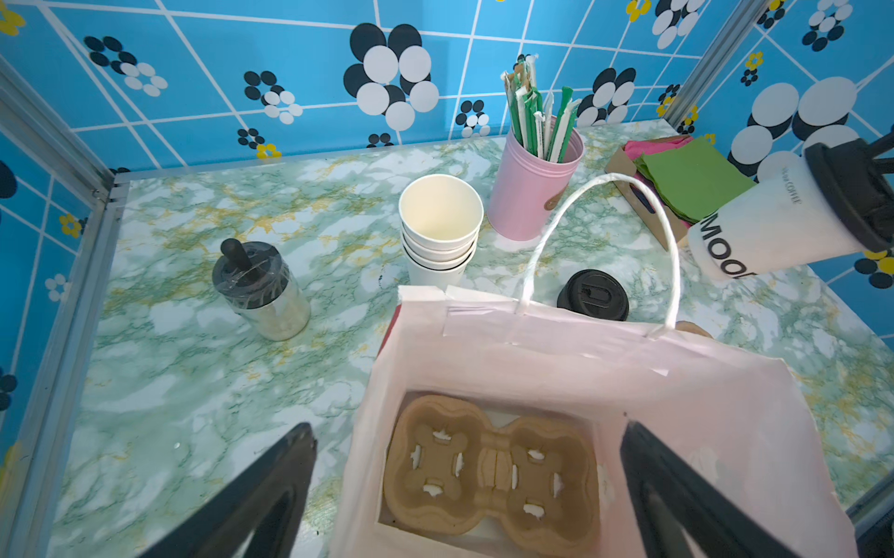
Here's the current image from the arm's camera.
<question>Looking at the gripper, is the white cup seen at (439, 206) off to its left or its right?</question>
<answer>Left.</answer>
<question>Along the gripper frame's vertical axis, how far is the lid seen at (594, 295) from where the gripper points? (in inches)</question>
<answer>5.8 in down.</answer>
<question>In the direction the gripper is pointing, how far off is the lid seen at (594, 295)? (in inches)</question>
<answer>11.7 in.</answer>
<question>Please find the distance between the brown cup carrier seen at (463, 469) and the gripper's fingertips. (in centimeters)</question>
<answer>28.7 cm.</answer>
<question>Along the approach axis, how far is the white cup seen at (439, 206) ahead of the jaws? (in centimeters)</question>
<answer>29.3 cm.</answer>
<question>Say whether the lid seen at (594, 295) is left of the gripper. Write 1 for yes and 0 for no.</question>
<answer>0</answer>
